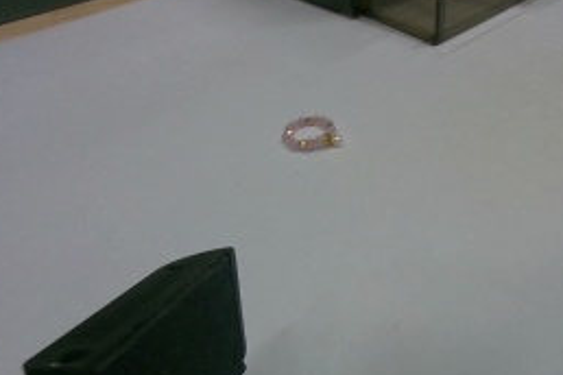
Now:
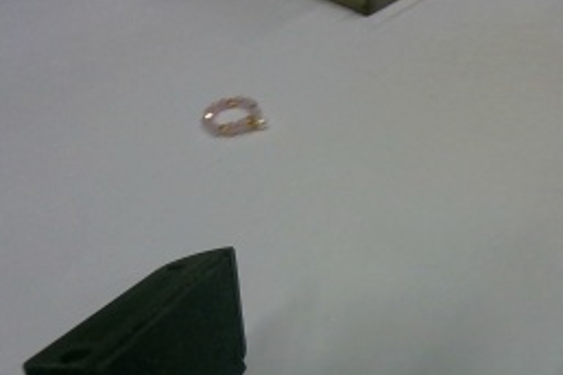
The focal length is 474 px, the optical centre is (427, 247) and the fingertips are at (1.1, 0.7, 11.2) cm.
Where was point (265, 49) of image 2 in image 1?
[340, 73]
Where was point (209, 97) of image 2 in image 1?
[290, 115]
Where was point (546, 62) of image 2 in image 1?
out of view
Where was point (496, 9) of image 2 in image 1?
[561, 41]
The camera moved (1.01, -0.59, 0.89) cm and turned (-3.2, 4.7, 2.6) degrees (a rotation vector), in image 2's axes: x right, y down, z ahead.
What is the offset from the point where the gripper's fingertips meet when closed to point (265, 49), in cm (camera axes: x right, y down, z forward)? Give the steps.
Same point in image 1: (340, 73)
Lens distortion: small
Without the rotation = (340, 73) rotated by (3.2, -4.7, -2.6) degrees = (288, 44)
Disparity in x = 288 − 265 = 23 px
Pixels from centre = 288 − 427 = -139 px
Depth = (focal length × move right − pixels from centre × move ahead) / disparity = (474 × 1.01 − (-139) × 0.89) / 23 = (478.74 − (-123.71)) / 23 = 602.45 / 23 = 26.2 cm
Right of the camera ≈ -9.1 cm
Down from the camera ≈ -11.1 cm
Offset = (right, down, depth) − fingertips = (-9.1, -11.1, 26.2) − (1.1, 0.7, 11.2) = (-10.2, -11.8, 15.0) cm
Would the fingertips close on that exact spot? no
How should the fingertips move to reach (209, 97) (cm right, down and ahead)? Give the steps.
Same point in image 1: (290, 115)
Lens distortion: small
Without the rotation = (290, 115) rotated by (3.2, -4.7, -2.6) degrees = (237, 89)
Disparity in x = 237 − 209 = 28 px
Pixels from centre = 237 − 427 = -190 px
Depth = (focal length × move right − pixels from centre × move ahead) / disparity = (474 × 1.01 − (-190) × 0.89) / 28 = (478.74 − (-169.1)) / 28 = 647.84 / 28 = 23.1 cm
Right of the camera = (x − centre x) × depth / focal length = (209 − 427) × 23.1 / 474 = -10.6 cm
Down from the camera = (y − centre y) × depth / focal length = (97 − 247) × 23.1 / 474 = -7.3 cm
Offset = (right, down, depth) − fingertips = (-10.6, -7.3, 23.1) − (1.1, 0.7, 11.2) = (-11.7, -8.0, 11.9) cm
Would the fingertips close on that exact spot? no
